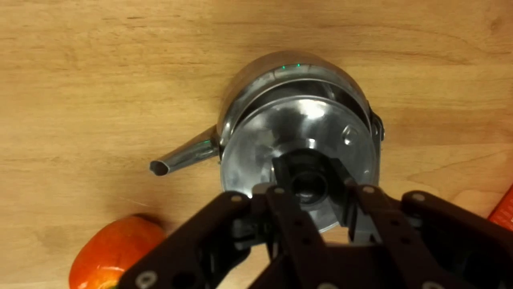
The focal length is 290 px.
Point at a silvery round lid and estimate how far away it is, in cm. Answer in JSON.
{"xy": [301, 121], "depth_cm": 15.9}
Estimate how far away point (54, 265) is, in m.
0.320
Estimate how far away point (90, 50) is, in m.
0.230
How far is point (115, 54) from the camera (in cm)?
23.2
